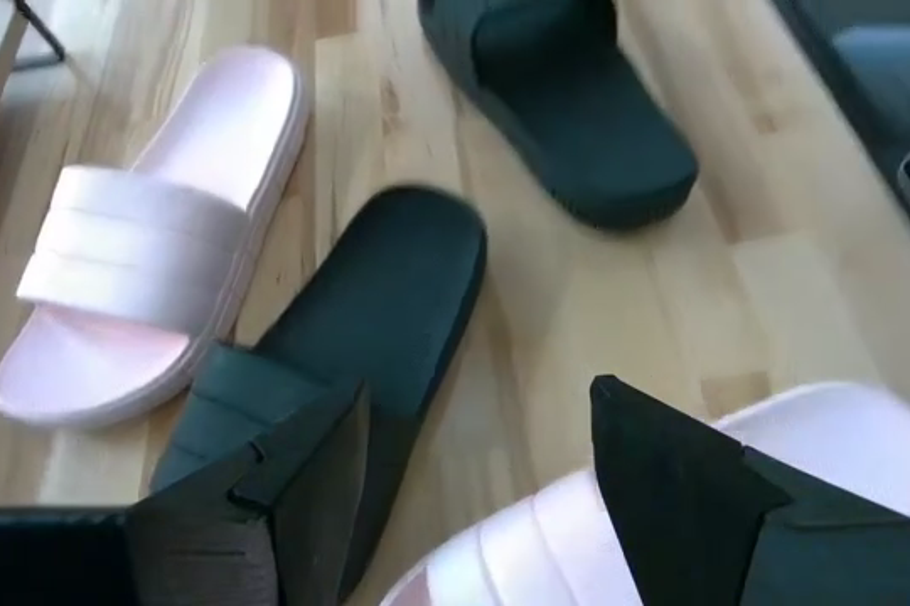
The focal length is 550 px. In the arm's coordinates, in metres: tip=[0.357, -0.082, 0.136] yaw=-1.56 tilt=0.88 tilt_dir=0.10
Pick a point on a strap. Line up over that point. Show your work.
Strap: at (570, 539)
Going straight down, the gripper lands at: (499, 508)
Gap right in the image ≈ 0.025 m
Gap up in the image ≈ -0.012 m
Image right, in the arm's axes = (cos(yaw), sin(yaw)) = (cos(-1.56), sin(-1.56)) = (0.011, -1.000)
Image up, in the arm's axes = (-sin(yaw), cos(yaw)) = (1.000, 0.011)
Move = gap right · image right + gap up · image up = 0.025 · (0.011, -1.000) + (-0.012) · (1.000, 0.011) = (-0.012, -0.025) m
Goal = tip + move = (0.357, -0.082) + (-0.012, -0.025) = (0.345, -0.107) m
Length of the move = √((-0.012)² + (-0.025)²) = 0.028 m
Lined up before the move (within 0.02 m)? 0.028 ≥ 0.02, so no
